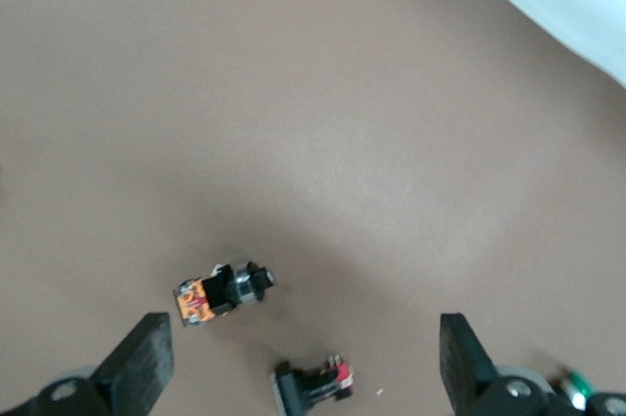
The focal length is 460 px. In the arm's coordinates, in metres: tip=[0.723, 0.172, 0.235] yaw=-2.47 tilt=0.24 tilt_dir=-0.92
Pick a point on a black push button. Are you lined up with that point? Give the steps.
Black push button: pixel (308, 392)
Spot straight below the gripper: (319, 265)
Gap right in the picture ≈ -0.009 m
Gap up in the picture ≈ -0.101 m
Picture right, in the arm's axes = (cos(yaw), sin(yaw)) = (cos(-2.47), sin(-2.47)) = (-0.783, -0.622)
Picture up, in the arm's axes = (-sin(yaw), cos(yaw)) = (0.622, -0.783)
Move = gap right × picture right + gap up × picture up = -0.009 × (-0.783, -0.622) + (-0.101) × (0.622, -0.783) = (-0.056, 0.085) m
New position = tip + move = (0.723, 0.172) + (-0.056, 0.085) = (0.667, 0.257) m
Length of the move = √((-0.056)² + 0.085²) = 0.102 m
Lined up (within 0.02 m)? 0.102 ≥ 0.02, so no
